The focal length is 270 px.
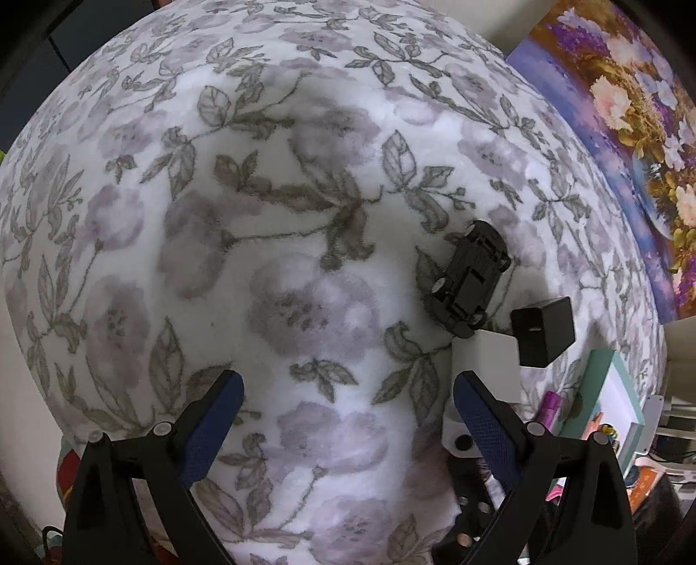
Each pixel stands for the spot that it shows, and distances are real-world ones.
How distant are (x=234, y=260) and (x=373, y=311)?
0.268 feet

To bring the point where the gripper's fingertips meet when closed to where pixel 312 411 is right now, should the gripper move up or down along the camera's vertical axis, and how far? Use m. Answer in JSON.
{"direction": "down", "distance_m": 0.027}

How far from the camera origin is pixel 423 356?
151 millimetres

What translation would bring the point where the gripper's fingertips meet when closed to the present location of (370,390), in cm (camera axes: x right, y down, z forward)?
(1.3, 1.7, 1.3)

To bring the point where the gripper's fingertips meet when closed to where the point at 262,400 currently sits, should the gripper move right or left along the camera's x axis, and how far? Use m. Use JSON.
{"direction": "left", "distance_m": 0.045}

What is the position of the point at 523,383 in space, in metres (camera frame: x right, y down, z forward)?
(0.134, 0.064, 0.163)

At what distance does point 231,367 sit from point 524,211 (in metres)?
0.240

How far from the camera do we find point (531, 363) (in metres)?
0.149

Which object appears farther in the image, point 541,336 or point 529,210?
point 529,210

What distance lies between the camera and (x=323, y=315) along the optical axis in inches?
5.62

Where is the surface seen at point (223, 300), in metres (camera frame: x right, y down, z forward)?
(-0.067, 0.001, 0.134)

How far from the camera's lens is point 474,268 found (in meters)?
0.136

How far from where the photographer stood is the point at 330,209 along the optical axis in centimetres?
14.8

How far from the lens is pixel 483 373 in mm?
123

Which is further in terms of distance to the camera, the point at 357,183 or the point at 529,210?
the point at 529,210

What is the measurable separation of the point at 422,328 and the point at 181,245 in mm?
150

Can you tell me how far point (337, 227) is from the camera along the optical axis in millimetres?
148

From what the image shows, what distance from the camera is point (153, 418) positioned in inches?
4.67

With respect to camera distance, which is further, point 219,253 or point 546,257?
point 546,257

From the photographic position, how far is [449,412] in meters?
0.135

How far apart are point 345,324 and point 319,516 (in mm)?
128

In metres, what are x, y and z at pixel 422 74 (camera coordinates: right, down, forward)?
(0.070, -0.209, 0.177)

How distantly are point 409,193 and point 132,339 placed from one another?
0.642 feet

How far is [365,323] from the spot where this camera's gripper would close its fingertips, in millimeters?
28

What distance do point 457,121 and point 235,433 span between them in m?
0.262
